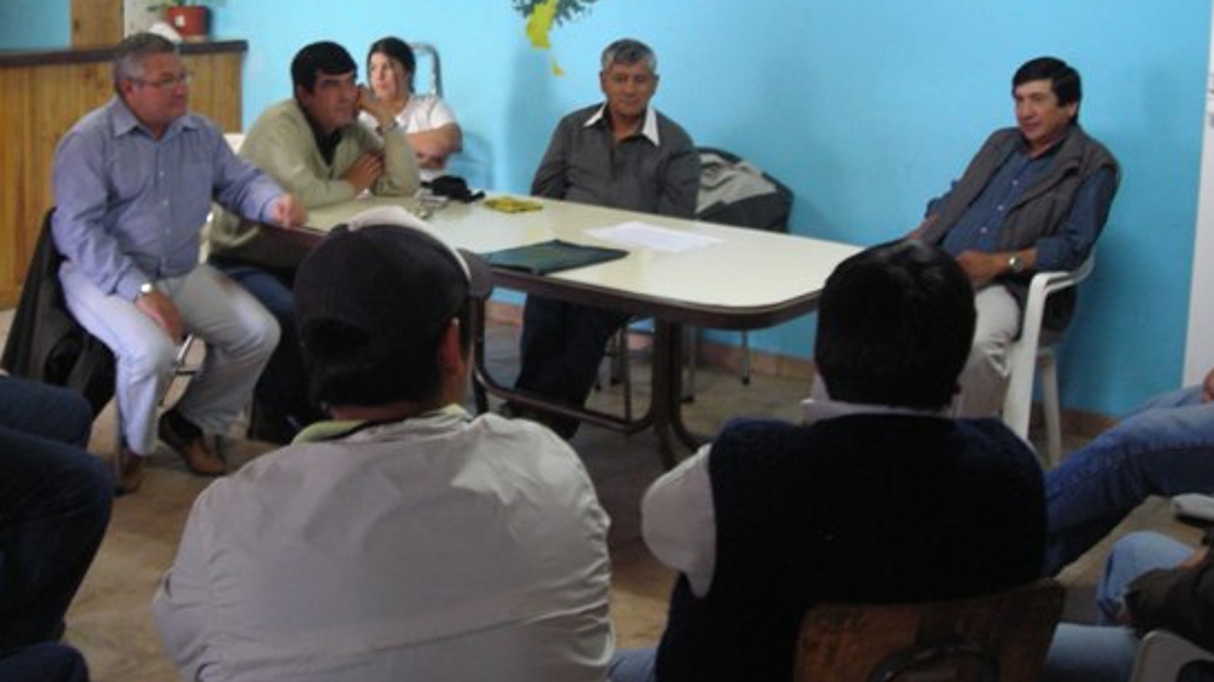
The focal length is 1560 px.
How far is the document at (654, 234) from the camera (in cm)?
429.9
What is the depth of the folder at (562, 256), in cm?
400.4
